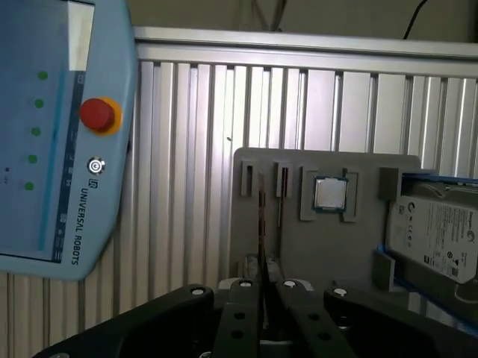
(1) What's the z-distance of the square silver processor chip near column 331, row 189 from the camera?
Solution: It's about 31.3cm away.
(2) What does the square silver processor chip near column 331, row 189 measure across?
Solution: 3.2cm or so.
